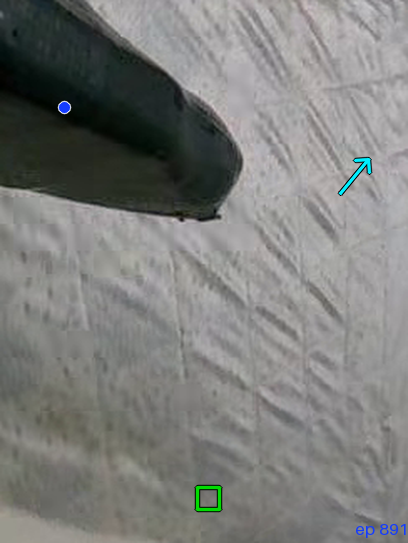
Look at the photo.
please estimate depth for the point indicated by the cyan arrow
82.4 centimetres
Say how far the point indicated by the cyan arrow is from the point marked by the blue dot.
79.5 centimetres
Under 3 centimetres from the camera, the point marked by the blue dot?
nope
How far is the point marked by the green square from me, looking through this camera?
67.0 centimetres
